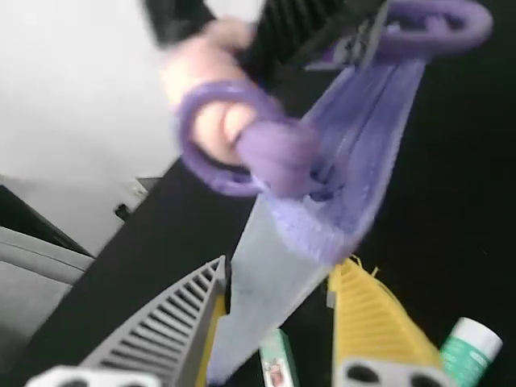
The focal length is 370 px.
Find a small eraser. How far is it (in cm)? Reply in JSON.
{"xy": [276, 364], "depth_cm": 24.6}
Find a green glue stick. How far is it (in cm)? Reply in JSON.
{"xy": [472, 347], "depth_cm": 19.3}
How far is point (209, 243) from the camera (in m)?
0.385
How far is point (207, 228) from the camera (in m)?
0.405
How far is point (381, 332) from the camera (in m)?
0.097
